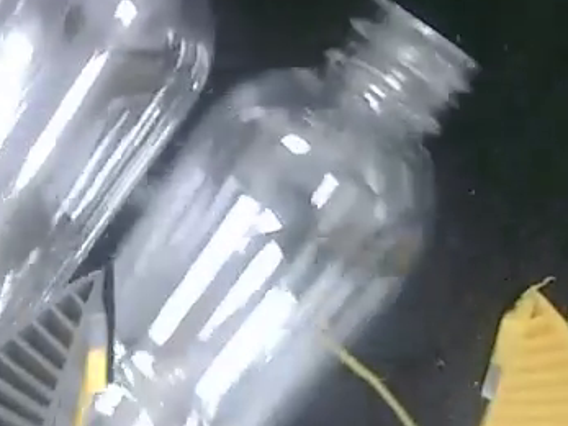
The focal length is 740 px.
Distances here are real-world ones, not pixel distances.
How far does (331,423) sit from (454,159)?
6.9 centimetres

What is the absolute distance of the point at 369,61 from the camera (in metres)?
0.14

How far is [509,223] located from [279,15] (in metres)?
0.06

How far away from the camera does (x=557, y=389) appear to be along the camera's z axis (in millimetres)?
106

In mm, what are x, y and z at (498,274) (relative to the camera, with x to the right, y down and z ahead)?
(45, 13, 164)

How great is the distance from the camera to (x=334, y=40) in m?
0.14

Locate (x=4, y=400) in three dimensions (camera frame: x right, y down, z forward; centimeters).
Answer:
(-3.7, 2.5, 9.5)

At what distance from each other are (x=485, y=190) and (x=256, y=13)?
0.06 metres

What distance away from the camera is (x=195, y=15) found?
13.6 cm

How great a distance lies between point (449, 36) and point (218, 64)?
0.04 metres

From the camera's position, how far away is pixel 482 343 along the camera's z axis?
17.1cm

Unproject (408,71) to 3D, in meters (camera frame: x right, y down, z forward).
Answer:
(0.023, -0.027, 0.144)

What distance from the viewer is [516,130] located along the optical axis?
5.94 inches

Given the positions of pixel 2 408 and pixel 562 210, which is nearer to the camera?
pixel 2 408

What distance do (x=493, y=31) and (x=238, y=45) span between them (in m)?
0.05

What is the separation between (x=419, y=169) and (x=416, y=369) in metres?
0.05

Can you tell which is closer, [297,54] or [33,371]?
[33,371]

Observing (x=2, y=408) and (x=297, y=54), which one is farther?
(x=297, y=54)

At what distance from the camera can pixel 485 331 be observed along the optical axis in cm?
16.9

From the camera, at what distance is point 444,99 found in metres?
0.15

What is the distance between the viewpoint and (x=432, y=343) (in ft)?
0.56
